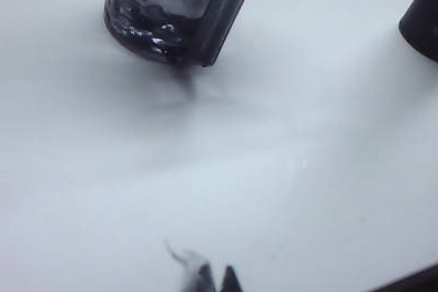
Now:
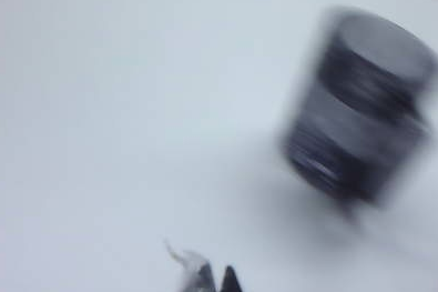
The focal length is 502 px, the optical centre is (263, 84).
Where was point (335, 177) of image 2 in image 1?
[169, 42]
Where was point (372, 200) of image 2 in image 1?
[216, 63]
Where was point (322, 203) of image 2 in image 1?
[159, 72]
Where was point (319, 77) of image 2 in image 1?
out of view
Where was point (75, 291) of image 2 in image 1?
out of view
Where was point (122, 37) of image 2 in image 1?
out of view
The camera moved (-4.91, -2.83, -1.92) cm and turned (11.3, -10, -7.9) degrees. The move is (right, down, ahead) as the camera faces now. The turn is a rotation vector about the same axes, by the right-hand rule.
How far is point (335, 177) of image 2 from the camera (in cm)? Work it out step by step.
Same point in image 1: (169, 42)
Lens distortion: small
Without the rotation = (169, 42) rotated by (-11.3, 10, 7.9) degrees = (257, 135)
Disparity in x = 257 - 335 = -78 px
Pixels from centre = 257 - 263 = -6 px
Depth = (focal length · move right - pixels from centre · move ahead) / disparity = (502 · (-4.91) - (-6) · (-1.92)) / (-78) = (-2464.82 - 11.52) / (-78) = -2476.34 / (-78) = 31.7 cm
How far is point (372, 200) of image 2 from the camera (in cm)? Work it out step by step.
Same point in image 1: (216, 63)
Lens distortion: small
Without the rotation = (216, 63) rotated by (-11.3, 10, 7.9) degrees = (300, 162)
Disparity in x = 300 - 372 = -72 px
Pixels from centre = 300 - 263 = 37 px
Depth = (focal length · move right - pixels from centre · move ahead) / disparity = (502 · (-4.91) - 37 · (-1.92)) / (-72) = (-2464.82 - (-71.04)) / (-72) = -2393.78 / (-72) = 33.2 cm
